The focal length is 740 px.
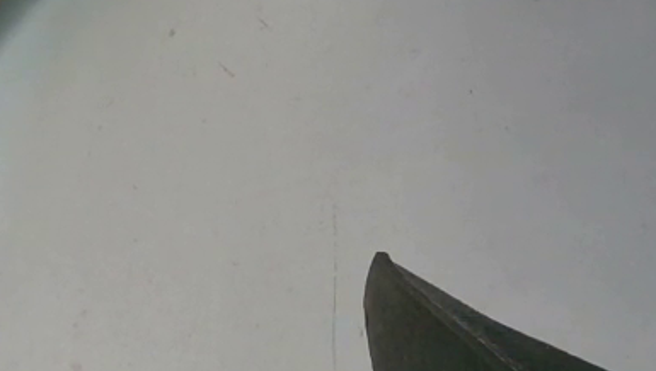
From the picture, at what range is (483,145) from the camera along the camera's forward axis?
0.26 m

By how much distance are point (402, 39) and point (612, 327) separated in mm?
131

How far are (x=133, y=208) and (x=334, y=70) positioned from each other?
0.13m

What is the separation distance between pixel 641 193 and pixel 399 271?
0.12 m

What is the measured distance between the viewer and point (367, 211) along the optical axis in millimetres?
286

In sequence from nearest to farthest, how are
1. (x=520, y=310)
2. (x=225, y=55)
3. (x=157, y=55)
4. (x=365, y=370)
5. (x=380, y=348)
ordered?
(x=380, y=348) < (x=520, y=310) < (x=365, y=370) < (x=225, y=55) < (x=157, y=55)

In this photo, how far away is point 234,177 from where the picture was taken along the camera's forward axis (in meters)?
0.33

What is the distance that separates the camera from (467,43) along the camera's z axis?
279 millimetres

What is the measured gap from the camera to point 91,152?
416 millimetres

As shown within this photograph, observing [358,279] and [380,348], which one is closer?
[380,348]

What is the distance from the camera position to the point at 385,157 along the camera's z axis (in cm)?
28.7

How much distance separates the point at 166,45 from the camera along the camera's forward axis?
39.5cm

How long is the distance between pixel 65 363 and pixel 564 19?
288 mm

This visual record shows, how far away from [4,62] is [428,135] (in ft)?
1.24

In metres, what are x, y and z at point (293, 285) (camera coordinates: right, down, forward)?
(-0.015, 0.040, 0.298)

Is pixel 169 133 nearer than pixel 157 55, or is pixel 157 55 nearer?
pixel 169 133

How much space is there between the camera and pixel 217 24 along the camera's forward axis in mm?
372

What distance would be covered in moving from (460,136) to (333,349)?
9.0cm

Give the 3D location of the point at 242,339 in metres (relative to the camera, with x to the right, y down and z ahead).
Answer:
(-0.036, 0.064, 0.306)

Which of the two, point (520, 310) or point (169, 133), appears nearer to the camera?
point (520, 310)

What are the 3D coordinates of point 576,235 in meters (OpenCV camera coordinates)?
(0.072, 0.015, 0.238)

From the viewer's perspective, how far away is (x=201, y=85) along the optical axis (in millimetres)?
367

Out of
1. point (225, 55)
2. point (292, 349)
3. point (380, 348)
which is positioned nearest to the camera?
point (380, 348)
